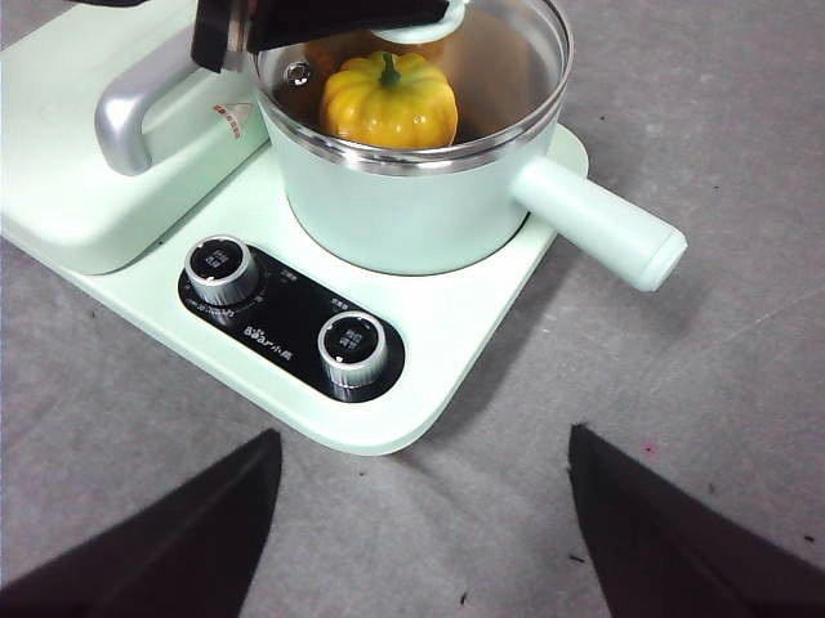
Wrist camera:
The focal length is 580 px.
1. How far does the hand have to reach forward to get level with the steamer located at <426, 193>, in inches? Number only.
6.4
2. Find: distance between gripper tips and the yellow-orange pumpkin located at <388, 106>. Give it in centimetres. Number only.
24.5
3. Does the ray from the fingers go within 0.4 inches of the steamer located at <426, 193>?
no
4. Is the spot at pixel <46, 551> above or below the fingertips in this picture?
below
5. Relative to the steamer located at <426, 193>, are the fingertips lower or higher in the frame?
lower
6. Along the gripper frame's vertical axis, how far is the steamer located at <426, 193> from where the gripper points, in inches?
up 1.0
